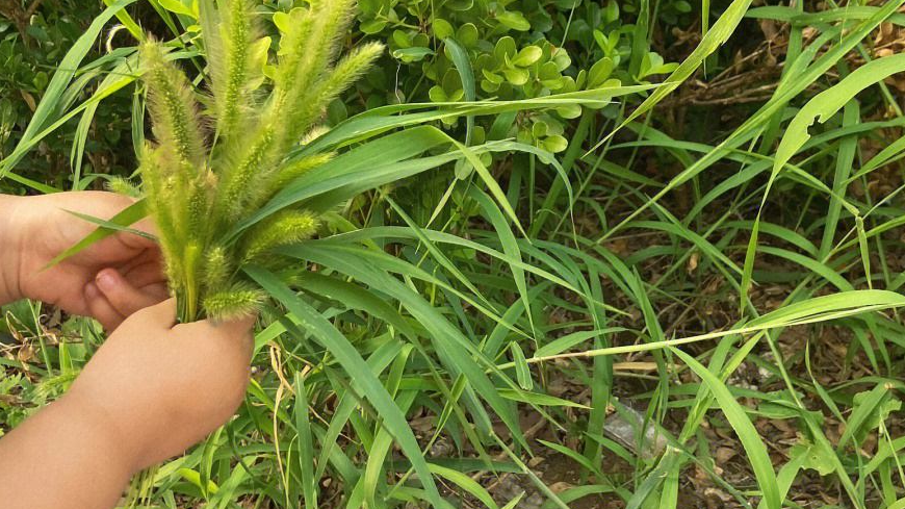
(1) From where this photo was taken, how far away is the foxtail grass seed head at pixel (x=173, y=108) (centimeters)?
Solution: It's about 68.7 cm away.
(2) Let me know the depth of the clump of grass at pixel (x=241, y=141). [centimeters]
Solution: The camera is 69.7 cm from the clump of grass at pixel (x=241, y=141).
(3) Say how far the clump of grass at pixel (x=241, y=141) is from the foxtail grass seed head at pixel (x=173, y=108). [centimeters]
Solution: About 3.4 cm.
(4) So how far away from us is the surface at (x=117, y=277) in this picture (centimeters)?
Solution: 79.9 cm.
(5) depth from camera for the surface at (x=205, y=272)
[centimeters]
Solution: I'd estimate 69.7 cm.
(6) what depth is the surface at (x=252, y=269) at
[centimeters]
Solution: Depth: 72.8 cm.
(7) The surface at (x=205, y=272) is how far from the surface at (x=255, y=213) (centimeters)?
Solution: Around 3.6 cm.
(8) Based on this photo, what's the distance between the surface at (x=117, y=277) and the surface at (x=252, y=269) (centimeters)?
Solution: They're about 10.8 cm apart.
